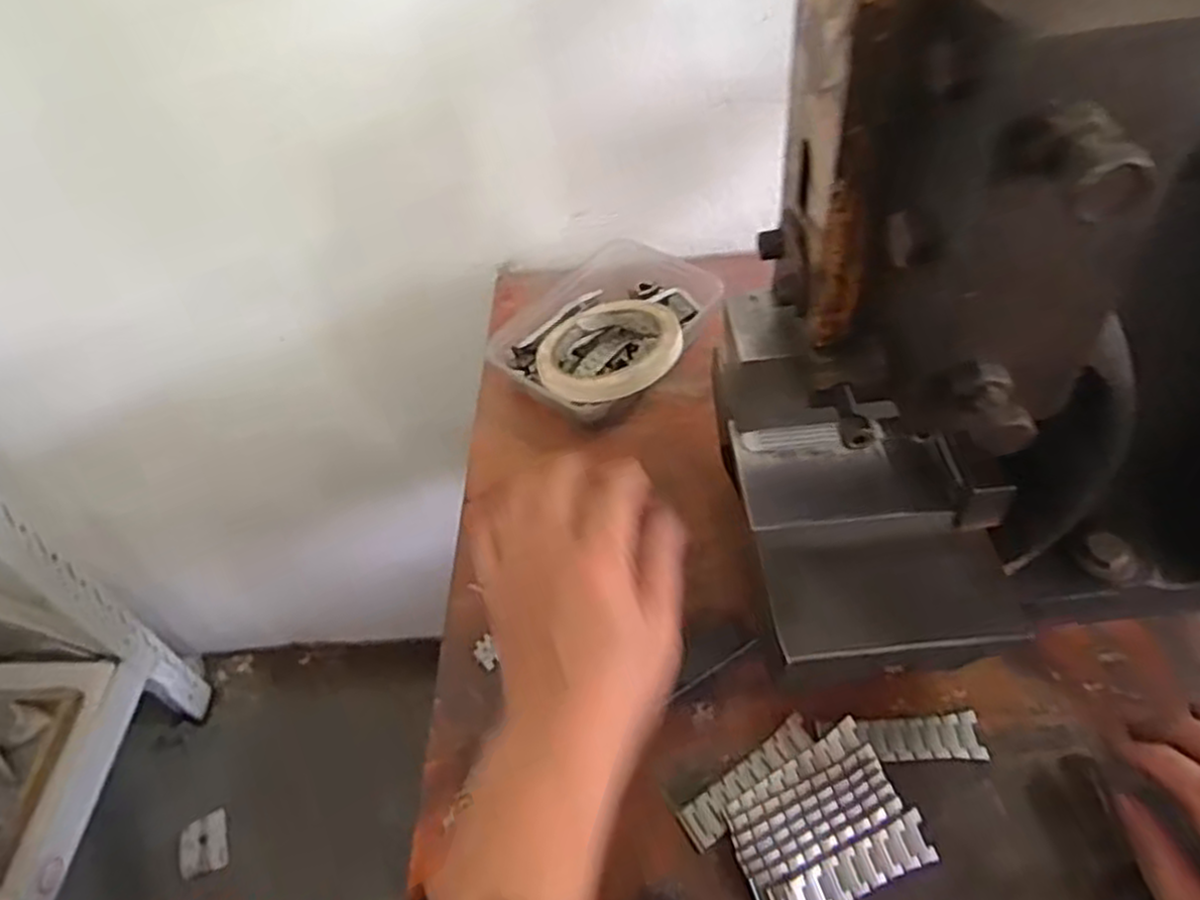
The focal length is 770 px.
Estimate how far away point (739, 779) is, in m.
0.378
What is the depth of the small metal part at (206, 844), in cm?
104.2
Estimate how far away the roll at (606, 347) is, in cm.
54.6
